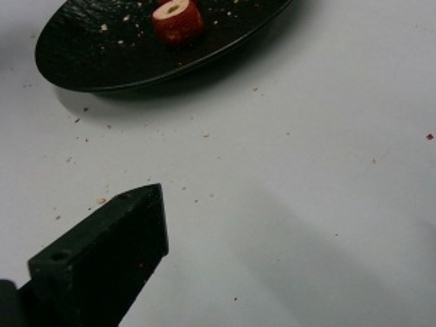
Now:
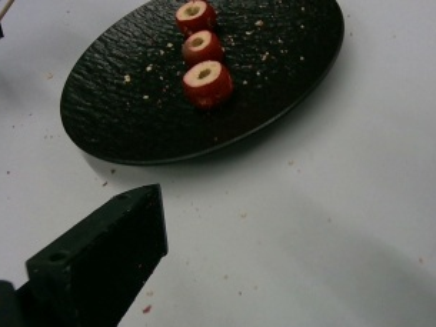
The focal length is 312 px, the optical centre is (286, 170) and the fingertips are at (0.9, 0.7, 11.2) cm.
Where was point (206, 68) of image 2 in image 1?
[175, 4]
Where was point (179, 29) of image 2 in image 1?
out of view
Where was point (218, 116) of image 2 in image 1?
[186, 50]
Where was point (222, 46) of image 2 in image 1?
out of view
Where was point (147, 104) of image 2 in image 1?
[122, 48]
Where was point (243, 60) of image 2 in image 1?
[216, 5]
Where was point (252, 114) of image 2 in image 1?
[218, 43]
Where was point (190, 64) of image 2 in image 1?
[160, 4]
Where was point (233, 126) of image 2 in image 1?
[198, 53]
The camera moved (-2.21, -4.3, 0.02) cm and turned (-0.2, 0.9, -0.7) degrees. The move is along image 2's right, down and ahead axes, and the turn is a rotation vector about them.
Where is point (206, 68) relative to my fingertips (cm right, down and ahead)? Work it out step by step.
Same point in image 1: (175, 4)
Lens distortion: small
Without the rotation = (175, 4) rotated by (0.2, -0.9, 0.7) degrees = (171, 0)
Disparity in y = 0 - 68 = -68 px
Pixels from centre = 0 - 170 = -170 px
Depth = (focal length · move down - pixels from centre · move ahead) / disparity = (312 · (-4.3) - (-170) · 0.02) / (-68) = (-1341.6 - (-3.4)) / (-68) = -1338.2 / (-68) = 19.7 cm
Right of the camera = (x - centre x) · depth / focal length = (206 - 286) · 19.7 / 312 = -5.1 cm
Down from the camera = (y - centre y) · depth / focal length = (68 - 170) · 19.7 / 312 = -6.4 cm
From the fingertips = (right, down, depth) - fingertips = (-5.1, -6.4, 19.7) - (0.9, 0.7, 11.2) = (-6.0, -7.1, 8.5) cm
Between the fingers? no
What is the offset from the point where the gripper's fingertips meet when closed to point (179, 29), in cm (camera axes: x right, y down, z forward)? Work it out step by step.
Same point in image 1: out of view, so can't triangulate
Estimated depth ≈ 26.5 cm
Right of the camera ≈ -9.2 cm
Down from the camera ≈ -12.2 cm
From the fingertips = (right, down, depth) - fingertips = (-9.2, -12.2, 26.5) - (0.9, 0.7, 11.2) = (-10.1, -12.9, 15.3) cm
Between the fingers? no
